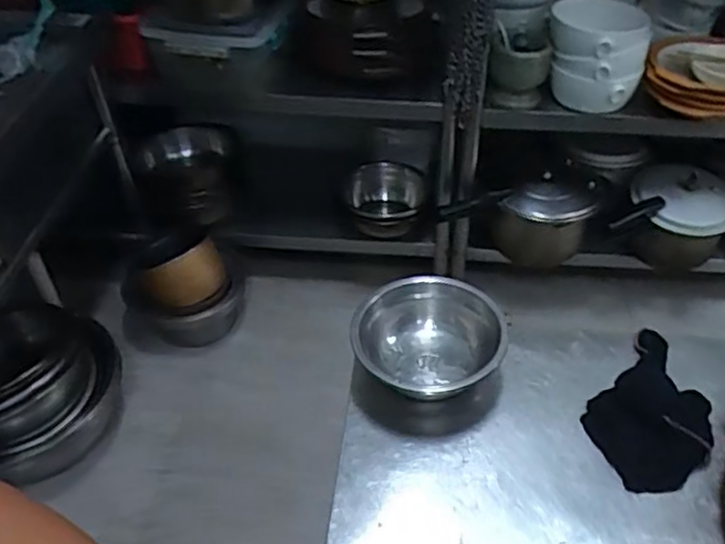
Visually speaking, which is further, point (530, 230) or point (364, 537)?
point (530, 230)

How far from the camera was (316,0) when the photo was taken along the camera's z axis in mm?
1677

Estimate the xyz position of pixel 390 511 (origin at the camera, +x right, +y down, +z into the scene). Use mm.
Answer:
(29, 242, 657)

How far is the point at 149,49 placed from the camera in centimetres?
163.0

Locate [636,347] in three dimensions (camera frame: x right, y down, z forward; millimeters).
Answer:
(339, 93, 791)

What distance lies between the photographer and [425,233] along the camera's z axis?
1890 mm

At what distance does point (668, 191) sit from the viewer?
5.802 ft

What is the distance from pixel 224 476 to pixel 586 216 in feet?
3.675

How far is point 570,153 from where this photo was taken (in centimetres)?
183.9

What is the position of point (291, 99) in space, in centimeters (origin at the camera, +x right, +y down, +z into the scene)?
(-16.4, -41.2, 169.6)

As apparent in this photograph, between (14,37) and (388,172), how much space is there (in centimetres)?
97.0

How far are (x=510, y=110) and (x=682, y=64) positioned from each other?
447mm

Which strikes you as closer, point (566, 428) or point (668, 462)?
point (668, 462)

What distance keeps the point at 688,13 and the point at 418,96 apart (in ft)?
2.379

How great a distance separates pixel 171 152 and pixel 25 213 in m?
0.565

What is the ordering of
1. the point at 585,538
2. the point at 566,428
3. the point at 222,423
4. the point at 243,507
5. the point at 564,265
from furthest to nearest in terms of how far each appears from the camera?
the point at 564,265, the point at 222,423, the point at 243,507, the point at 566,428, the point at 585,538

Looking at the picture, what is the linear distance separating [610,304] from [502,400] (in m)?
1.396

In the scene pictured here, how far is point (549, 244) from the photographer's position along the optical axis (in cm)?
183.0

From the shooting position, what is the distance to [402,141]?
6.560 ft

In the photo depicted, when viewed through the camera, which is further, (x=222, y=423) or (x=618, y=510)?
(x=222, y=423)

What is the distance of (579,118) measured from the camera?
163.8 cm

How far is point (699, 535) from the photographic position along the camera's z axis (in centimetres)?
61.6

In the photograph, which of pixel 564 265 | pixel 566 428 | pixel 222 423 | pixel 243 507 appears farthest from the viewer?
pixel 564 265
